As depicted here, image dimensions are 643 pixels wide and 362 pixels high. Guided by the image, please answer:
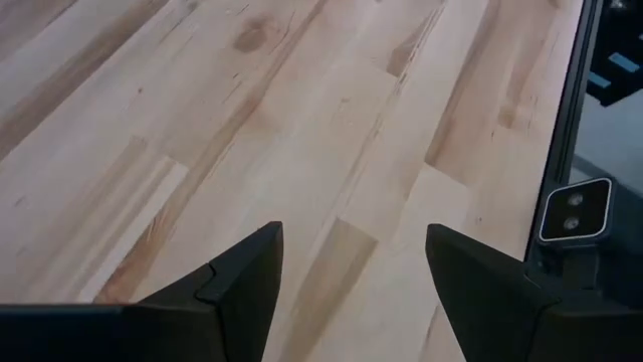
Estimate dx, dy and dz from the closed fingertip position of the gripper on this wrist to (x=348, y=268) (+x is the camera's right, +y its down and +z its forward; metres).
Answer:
(0.005, 0.033, 0.093)

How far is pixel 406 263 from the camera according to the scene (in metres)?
0.211

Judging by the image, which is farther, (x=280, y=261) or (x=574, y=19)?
(x=574, y=19)

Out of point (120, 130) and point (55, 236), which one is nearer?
point (55, 236)

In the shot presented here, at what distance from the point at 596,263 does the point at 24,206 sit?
1.072 ft

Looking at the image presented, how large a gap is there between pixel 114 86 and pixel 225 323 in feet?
0.680

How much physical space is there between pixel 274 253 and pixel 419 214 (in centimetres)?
15.4

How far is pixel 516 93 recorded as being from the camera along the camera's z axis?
0.282 m

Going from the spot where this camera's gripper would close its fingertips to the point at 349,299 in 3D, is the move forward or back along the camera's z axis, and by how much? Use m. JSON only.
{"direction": "forward", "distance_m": 0.087}

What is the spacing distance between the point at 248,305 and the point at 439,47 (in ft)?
0.911

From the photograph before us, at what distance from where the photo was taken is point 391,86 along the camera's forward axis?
0.255 m

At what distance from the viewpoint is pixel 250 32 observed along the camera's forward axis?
0.797 feet

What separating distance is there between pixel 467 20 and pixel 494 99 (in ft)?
0.274

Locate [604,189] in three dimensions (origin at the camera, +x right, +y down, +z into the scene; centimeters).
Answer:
(17.4, 0.3, 20.0)

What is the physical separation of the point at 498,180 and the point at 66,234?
285mm

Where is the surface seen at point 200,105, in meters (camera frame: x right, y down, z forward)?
(-0.082, -0.053, 0.217)

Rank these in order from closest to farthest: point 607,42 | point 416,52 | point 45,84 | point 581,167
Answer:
point 45,84, point 416,52, point 607,42, point 581,167

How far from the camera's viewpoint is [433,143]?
0.808 feet

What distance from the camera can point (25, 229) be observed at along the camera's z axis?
0.173m

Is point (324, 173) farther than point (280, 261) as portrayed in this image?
Yes

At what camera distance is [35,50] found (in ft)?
0.671

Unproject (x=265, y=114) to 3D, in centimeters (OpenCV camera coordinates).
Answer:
(-4.0, -4.8, 22.4)

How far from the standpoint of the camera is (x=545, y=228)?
224 millimetres

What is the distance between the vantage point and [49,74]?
0.202 meters

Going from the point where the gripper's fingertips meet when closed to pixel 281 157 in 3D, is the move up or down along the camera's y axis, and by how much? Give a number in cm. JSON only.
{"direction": "up", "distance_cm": 3.7}

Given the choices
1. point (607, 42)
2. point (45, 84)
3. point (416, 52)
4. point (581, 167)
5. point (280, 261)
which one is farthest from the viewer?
point (581, 167)

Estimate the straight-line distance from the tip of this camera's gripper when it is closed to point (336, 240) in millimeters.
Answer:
98
